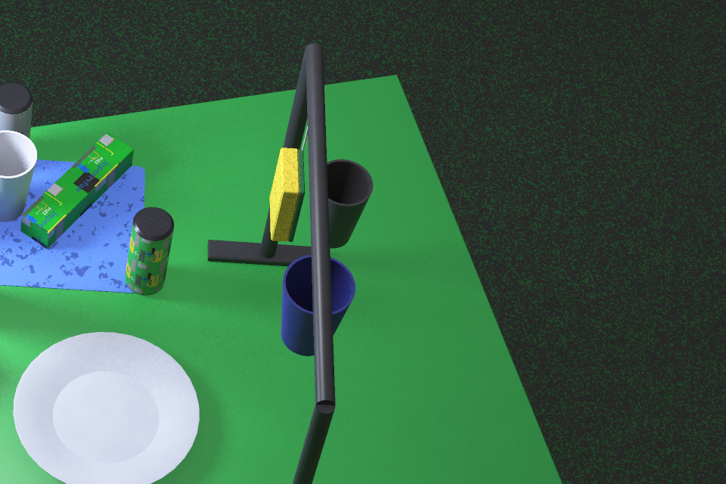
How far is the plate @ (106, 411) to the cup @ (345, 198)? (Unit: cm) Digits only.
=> 45
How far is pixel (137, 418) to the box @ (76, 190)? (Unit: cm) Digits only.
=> 34
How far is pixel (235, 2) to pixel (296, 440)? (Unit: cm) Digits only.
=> 156
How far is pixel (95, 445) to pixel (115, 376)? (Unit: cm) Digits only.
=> 10
